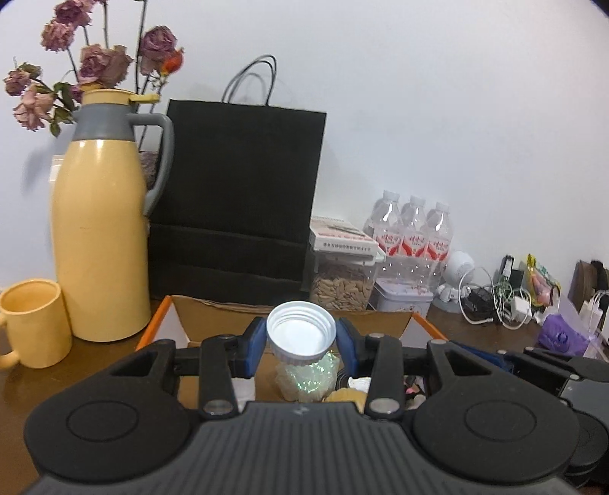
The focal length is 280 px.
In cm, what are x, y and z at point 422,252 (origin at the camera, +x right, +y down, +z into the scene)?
(24.4, -0.4, 54.5)

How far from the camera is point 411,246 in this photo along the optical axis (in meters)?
0.54

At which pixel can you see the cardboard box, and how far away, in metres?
[385,324], 0.374 metres

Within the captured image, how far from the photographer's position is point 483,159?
556 millimetres

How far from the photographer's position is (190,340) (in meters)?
0.33

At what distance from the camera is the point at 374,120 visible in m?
0.51

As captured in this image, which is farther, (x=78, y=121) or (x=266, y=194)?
(x=266, y=194)

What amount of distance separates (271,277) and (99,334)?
0.902 ft

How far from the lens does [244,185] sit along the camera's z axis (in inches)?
16.24

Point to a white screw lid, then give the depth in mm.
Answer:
[301,333], 144 mm

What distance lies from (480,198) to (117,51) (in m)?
0.77

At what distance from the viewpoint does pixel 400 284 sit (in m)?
0.52

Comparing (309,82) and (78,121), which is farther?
(309,82)

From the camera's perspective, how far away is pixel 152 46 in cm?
25.7

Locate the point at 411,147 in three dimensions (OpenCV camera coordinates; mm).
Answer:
(226, -222, 533)

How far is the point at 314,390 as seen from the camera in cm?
24.3

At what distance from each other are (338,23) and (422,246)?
1.633 ft

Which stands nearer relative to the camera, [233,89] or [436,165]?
[233,89]

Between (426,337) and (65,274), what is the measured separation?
1.525ft
